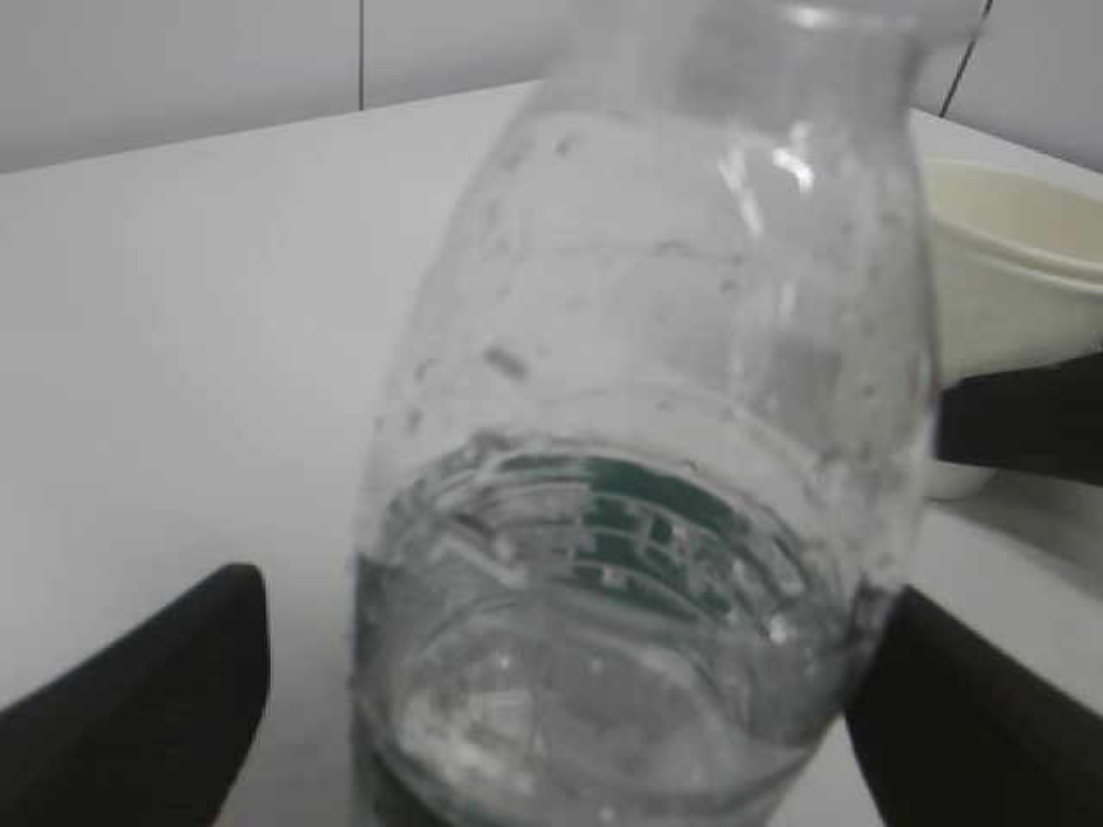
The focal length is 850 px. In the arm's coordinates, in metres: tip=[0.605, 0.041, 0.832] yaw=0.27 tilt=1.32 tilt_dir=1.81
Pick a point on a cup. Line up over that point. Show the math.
Cup: at (1017, 276)
Going straight down, the gripper lands: below the image
Offset right in the image ≈ 0.120 m
Offset up in the image ≈ 0.119 m
Image right, in the arm's axes = (cos(yaw), sin(yaw)) = (cos(0.27), sin(0.27)) = (0.964, 0.267)
Image up, in the arm's axes = (-sin(yaw), cos(yaw)) = (-0.267, 0.964)
Move = offset right × image right + offset up × image up = 0.120 × (0.964, 0.267) + 0.119 × (-0.267, 0.964) = (0.084, 0.147) m
New position = tip + move = (0.605, 0.041) + (0.084, 0.147) = (0.689, 0.188) m
Distance to move = √(0.084² + 0.147²) = 0.169 m
Lined up before moving (within 0.02 m)? 0.169 ≥ 0.02, so no
